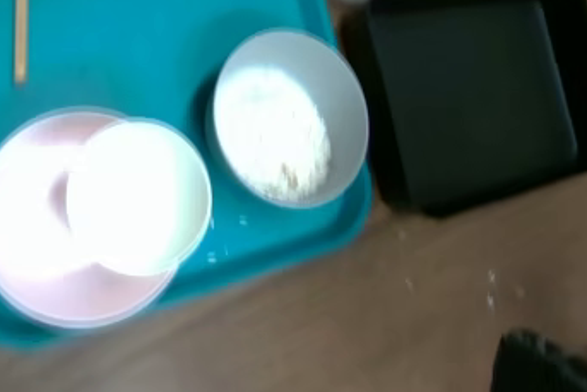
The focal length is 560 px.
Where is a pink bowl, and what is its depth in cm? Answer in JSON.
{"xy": [59, 288], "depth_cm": 31.6}
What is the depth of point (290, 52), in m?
0.40
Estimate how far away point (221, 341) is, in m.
0.38
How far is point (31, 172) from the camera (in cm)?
31.6
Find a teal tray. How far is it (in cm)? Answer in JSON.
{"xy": [142, 23], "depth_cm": 38.9}
